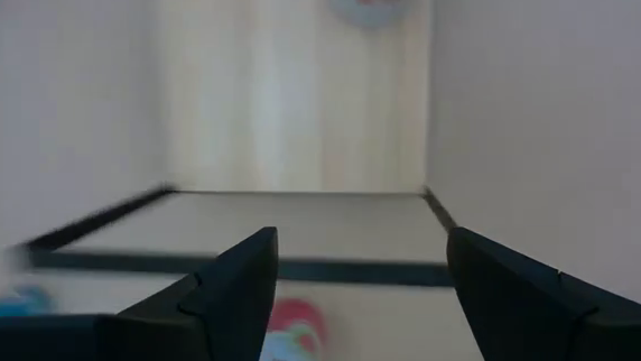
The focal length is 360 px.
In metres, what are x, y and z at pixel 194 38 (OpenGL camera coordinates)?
(-0.115, 0.130, -0.334)

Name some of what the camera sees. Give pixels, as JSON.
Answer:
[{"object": "pink can", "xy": [293, 340]}]

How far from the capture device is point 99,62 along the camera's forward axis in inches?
13.81

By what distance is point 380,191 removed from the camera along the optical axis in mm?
287

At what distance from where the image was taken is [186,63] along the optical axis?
0.338m

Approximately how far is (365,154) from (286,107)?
76 mm

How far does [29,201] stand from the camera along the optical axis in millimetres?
375

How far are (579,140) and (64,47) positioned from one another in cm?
48.4

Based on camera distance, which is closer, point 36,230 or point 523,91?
point 523,91

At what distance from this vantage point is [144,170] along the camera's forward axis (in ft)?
1.169

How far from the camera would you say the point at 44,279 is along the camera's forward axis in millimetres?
381

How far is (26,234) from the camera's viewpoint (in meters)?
0.378

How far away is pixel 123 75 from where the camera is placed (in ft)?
1.146

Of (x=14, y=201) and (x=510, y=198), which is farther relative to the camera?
(x=14, y=201)

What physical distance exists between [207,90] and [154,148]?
0.079 meters

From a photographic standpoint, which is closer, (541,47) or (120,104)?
(541,47)

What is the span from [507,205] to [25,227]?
0.475 metres

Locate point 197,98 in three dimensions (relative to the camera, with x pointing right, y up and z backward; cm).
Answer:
(-11.4, 7.7, -34.0)
